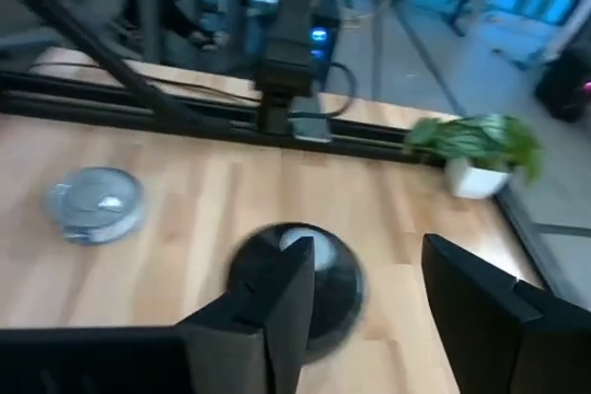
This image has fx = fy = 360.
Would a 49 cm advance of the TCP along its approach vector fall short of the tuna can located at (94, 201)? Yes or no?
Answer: No.
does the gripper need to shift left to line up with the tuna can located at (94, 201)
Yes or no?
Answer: Yes.
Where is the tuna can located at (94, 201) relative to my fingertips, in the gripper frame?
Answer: Left: 26.6 cm, down: 8.0 cm, forward: 24.1 cm.
